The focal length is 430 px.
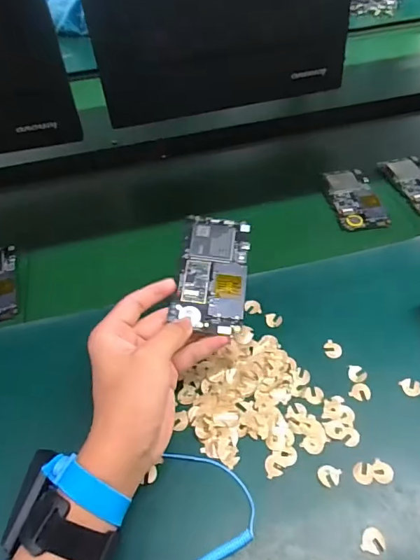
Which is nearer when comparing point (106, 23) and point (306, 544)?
point (306, 544)

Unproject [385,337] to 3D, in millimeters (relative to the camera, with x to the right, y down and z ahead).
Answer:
(185, 60, 458)

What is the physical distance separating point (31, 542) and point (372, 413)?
0.299 meters

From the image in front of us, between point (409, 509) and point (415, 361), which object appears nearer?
point (409, 509)

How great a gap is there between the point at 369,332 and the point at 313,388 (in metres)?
0.094

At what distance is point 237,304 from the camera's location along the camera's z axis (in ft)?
1.301

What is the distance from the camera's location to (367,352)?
0.448 m

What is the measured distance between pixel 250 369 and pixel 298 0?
54.1 centimetres

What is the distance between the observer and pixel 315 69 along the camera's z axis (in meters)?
0.680

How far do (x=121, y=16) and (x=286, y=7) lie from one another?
0.242 meters

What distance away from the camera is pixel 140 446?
1.031ft

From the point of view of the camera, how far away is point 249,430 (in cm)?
39.8

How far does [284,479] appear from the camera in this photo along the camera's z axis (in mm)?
373

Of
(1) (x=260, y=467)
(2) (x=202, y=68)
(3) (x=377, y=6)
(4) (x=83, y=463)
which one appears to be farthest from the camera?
(3) (x=377, y=6)

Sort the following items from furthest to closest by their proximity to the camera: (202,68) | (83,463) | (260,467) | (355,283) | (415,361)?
(202,68)
(355,283)
(415,361)
(260,467)
(83,463)

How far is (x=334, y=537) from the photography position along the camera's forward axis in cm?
34.4

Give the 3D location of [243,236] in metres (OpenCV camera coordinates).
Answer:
(0.034, -0.044, 0.440)

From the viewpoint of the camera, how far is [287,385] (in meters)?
0.424

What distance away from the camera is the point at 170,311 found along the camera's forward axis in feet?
1.287

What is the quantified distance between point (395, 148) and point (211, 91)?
1546 mm

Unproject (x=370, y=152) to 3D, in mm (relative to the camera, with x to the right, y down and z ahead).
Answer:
(753, -599, 2035)

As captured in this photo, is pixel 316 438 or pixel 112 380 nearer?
pixel 112 380

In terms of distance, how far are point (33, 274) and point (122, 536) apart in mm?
329
